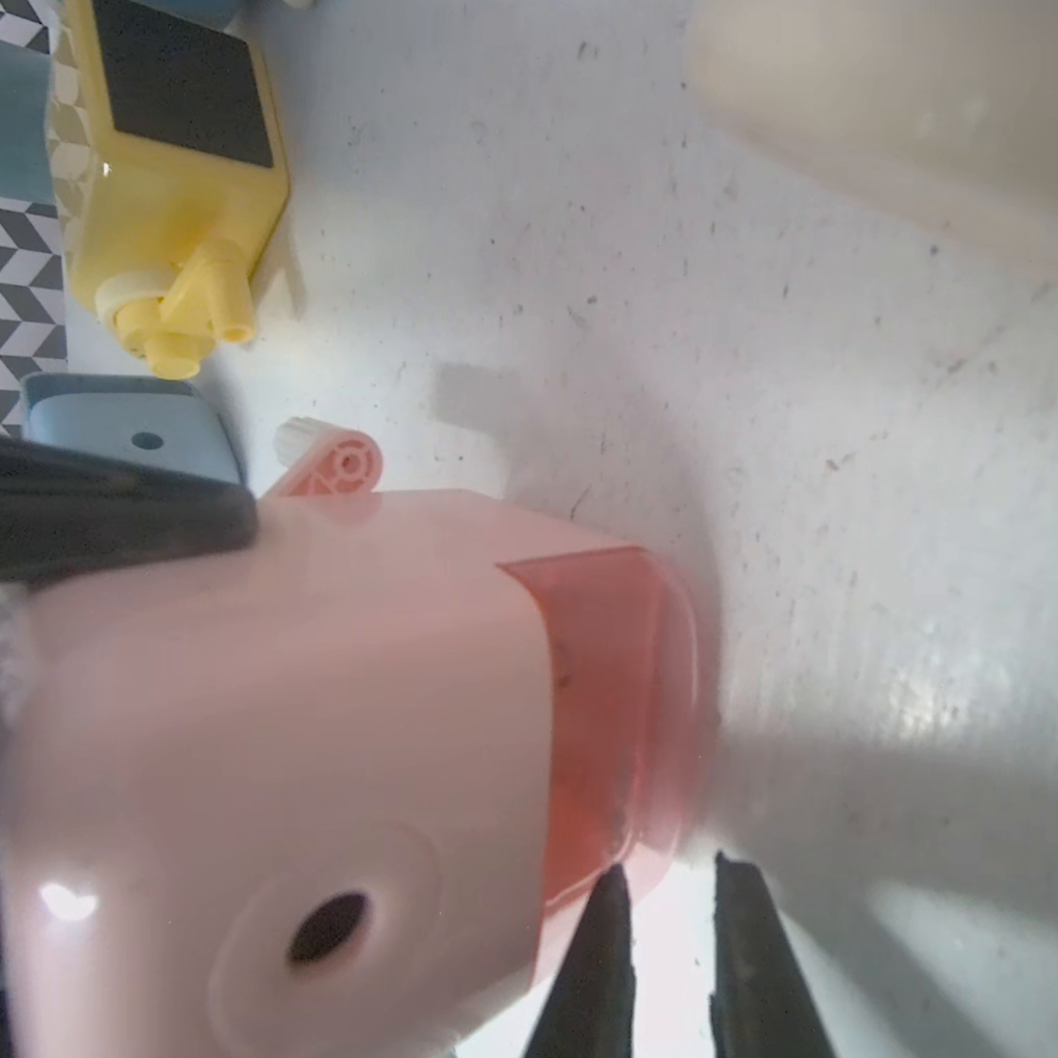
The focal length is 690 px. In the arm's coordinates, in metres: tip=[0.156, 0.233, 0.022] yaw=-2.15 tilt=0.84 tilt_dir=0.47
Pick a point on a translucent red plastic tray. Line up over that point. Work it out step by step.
Translucent red plastic tray: at (597, 699)
Going straight down, the gripper lands at: (722, 840)
Offset right in the image ≈ -0.010 m
Offset up in the image ≈ 0.022 m
Image right, in the arm's axes = (cos(yaw), sin(yaw)) = (cos(-2.15), sin(-2.15)) = (-0.547, -0.837)
Image up, in the arm's axes = (-sin(yaw), cos(yaw)) = (0.837, -0.547)
Move = offset right * image right + offset up * image up = -0.010 * (-0.547, -0.837) + 0.022 * (0.837, -0.547) = (0.024, -0.004) m
Goal = tip + move = (0.156, 0.233) + (0.024, -0.004) = (0.180, 0.229) m
Length of the move = sqrt(0.024^2 + (-0.004)^2) = 0.024 m
Already lined up (within 0.02 m)? 0.024 >= 0.02, so no
